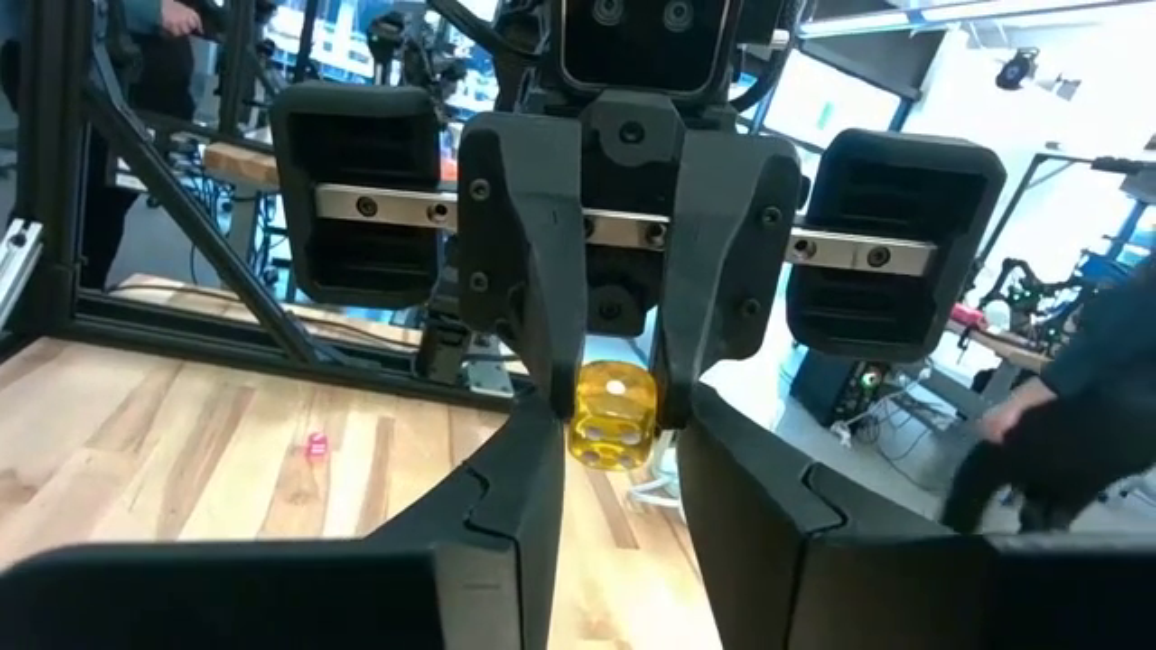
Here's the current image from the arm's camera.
- Give the true size of the small yellow die along its longest axis. Say it as you would aloud.
- two centimetres
- Distance of the small yellow die from the lens? Say it as you would aloud.
- nine centimetres
